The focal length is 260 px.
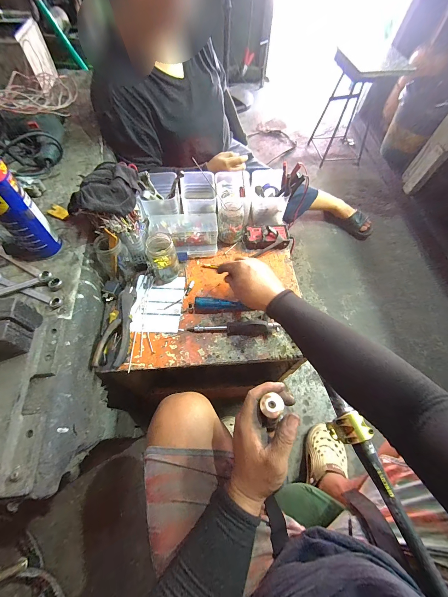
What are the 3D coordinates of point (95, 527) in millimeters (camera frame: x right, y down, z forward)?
(-372, 664, 745)

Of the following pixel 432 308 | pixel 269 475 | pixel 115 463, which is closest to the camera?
pixel 269 475

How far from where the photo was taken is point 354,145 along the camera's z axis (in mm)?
1751

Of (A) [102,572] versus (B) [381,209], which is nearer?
(A) [102,572]

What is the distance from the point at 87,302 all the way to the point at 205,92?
2.327ft

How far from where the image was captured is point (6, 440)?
346 millimetres

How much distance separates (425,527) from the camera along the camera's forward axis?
397mm

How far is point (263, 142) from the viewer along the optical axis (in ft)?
5.737

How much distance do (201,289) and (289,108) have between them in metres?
2.075

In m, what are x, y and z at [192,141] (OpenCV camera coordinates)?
(-0.098, -0.488, 0.798)

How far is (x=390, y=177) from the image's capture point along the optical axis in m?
1.553

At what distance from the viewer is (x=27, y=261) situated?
0.524 m

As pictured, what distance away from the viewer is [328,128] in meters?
1.779

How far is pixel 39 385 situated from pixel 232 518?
346 mm

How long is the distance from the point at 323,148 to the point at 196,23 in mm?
1231

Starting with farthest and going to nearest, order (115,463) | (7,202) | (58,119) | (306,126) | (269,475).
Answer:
(306,126) > (115,463) > (58,119) > (7,202) > (269,475)

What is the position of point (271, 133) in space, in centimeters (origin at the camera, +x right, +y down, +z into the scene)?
(33.0, -114.4, 178.3)

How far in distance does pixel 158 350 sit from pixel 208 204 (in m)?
0.366

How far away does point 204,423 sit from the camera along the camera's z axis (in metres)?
0.412

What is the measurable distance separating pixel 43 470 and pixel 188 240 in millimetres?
489

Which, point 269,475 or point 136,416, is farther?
point 136,416

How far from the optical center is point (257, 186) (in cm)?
68.6

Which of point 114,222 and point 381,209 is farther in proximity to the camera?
point 381,209
